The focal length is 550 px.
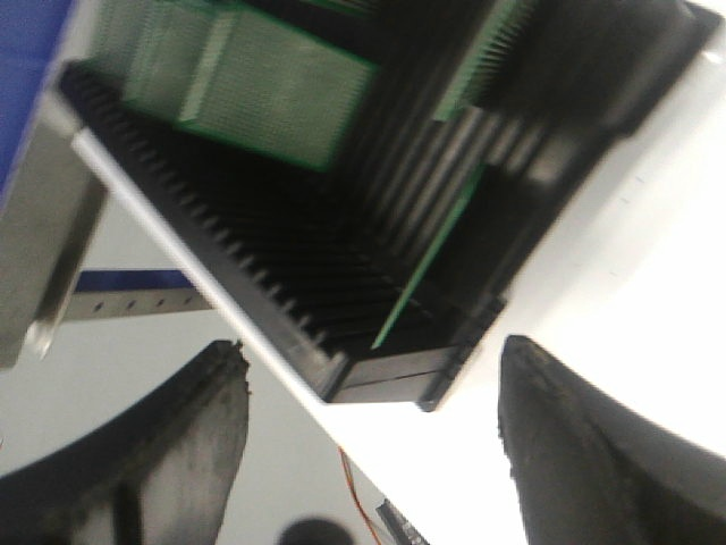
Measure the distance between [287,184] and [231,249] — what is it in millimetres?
88

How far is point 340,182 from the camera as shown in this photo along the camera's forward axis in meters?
0.283

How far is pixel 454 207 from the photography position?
246 mm

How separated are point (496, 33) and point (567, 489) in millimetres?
135

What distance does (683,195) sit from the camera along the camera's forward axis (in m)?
0.215

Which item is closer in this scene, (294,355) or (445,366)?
(294,355)

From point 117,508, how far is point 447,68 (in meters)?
0.219

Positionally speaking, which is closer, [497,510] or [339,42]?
[497,510]

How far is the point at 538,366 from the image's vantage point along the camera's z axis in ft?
0.334

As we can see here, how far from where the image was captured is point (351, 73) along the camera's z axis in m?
0.262

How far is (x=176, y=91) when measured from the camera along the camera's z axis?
0.954ft

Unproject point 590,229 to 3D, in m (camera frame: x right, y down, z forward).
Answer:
(0.095, -0.007, 0.234)

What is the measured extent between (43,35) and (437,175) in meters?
0.339

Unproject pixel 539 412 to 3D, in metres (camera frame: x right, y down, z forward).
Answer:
(0.031, 0.029, 0.098)

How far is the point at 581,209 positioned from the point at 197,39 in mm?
201

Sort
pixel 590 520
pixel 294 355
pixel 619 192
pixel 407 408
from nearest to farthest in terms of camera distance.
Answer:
1. pixel 590 520
2. pixel 294 355
3. pixel 619 192
4. pixel 407 408

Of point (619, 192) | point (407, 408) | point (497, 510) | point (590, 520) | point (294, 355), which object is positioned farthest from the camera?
point (407, 408)

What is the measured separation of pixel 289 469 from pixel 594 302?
1.280 meters

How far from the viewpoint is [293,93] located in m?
0.257

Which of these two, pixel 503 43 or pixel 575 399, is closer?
pixel 575 399

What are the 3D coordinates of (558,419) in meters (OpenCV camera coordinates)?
(0.031, 0.028, 0.090)

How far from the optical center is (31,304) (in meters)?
0.534

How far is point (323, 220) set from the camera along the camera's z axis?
11.46 inches
